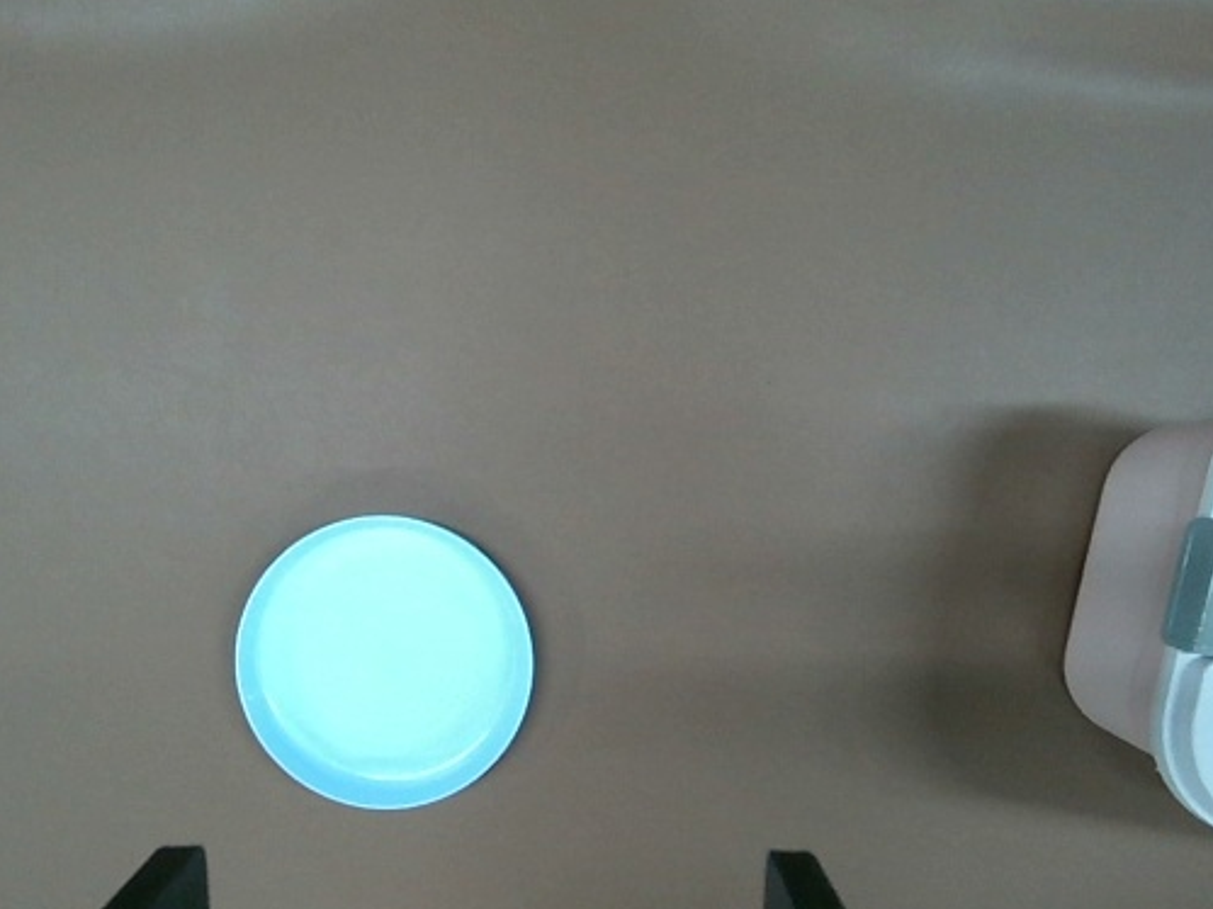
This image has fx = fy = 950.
> check: width of the blue plate at (382, 645) < 350 millimetres?
yep
